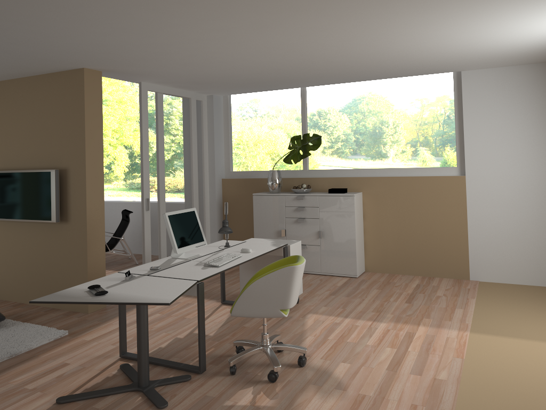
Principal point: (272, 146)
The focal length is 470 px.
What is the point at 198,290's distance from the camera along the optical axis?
3.49 m

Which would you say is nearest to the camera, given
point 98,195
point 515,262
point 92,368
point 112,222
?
point 92,368

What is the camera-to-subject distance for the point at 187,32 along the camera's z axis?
3.83 m

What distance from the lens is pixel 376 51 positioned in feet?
15.4

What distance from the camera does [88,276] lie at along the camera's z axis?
5009mm

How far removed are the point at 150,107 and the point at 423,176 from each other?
3.70 m

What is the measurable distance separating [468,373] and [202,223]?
4.61 m

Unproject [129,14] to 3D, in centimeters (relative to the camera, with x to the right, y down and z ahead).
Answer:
(-101, -93, 331)

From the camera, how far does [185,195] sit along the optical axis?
678 cm

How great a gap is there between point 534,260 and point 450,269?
95cm

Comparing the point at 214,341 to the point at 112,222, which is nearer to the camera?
the point at 214,341

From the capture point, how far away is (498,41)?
175 inches

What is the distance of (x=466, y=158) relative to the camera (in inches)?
233

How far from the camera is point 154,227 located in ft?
20.2

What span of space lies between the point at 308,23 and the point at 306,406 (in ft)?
8.86

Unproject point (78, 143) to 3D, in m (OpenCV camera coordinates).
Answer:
(-2.11, -0.03, 5.08)

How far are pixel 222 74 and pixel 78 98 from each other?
1644 millimetres

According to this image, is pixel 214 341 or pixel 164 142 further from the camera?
pixel 164 142

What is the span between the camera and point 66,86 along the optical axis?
517 cm

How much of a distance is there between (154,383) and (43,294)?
2.64 meters

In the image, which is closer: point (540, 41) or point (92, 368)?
point (92, 368)

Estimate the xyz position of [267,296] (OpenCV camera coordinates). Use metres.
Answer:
(-0.04, 1.09, 3.43)

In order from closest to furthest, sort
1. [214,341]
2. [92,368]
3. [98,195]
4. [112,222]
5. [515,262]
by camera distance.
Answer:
[92,368], [214,341], [98,195], [515,262], [112,222]
